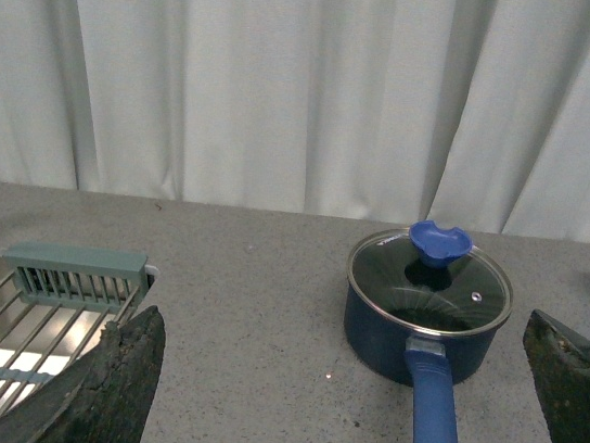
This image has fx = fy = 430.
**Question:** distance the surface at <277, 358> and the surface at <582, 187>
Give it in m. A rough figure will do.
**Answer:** Best guess: 0.52 meters.

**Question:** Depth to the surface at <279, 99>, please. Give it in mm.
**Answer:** Roughly 626 millimeters.

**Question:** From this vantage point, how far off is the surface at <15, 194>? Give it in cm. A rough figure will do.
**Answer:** Roughly 74 centimeters from the viewpoint.

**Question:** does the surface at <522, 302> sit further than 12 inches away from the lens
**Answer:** yes

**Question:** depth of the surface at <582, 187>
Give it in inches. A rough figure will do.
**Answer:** Roughly 25 inches from the viewpoint.

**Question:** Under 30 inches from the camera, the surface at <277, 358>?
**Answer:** yes

